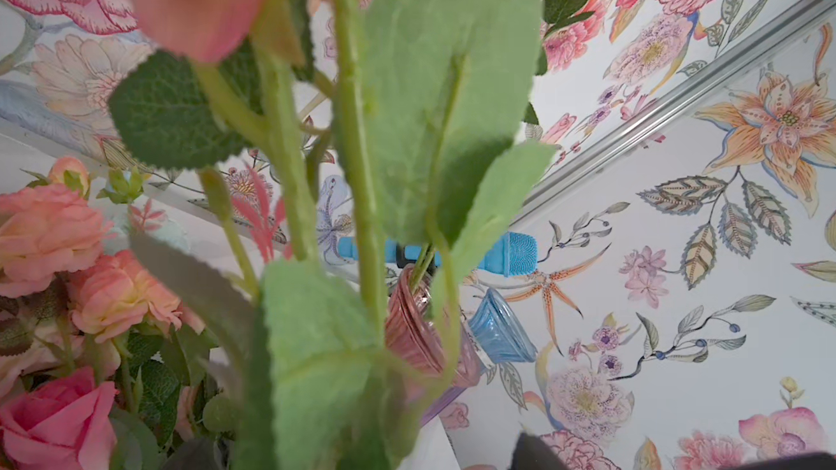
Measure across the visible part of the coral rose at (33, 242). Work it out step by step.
Real span ≈ 4.6 cm
Endpoints: (9, 194), (52, 280)
Apparent span = √((52 - 9)² + (280 - 194)²) = 96 px
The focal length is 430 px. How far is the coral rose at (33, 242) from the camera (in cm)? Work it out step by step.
Depth = focal length × real span / apparent span = 430 × 4.6 / 96 = 20.6 cm
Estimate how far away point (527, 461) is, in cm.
8.9
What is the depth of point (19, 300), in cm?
22.1
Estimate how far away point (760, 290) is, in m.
0.636
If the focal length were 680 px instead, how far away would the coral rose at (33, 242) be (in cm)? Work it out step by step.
Depth = focal length × real span / apparent span = 680 × 4.6 / 96 = 32.6 cm
